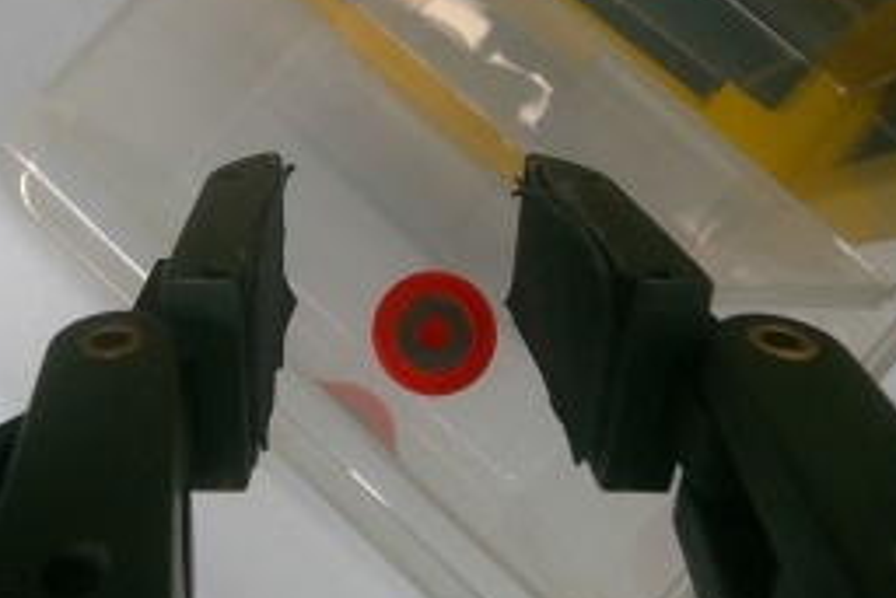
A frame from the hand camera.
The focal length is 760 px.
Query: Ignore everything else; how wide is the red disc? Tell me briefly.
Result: My estimate is 2.8 cm.
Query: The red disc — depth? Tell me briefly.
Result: 17.9 cm or so.
